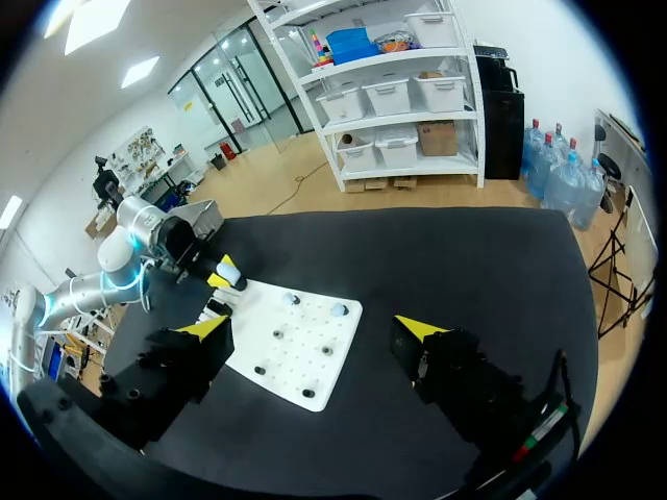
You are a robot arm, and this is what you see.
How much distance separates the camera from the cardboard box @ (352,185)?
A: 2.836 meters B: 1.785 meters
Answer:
B: 1.785 meters
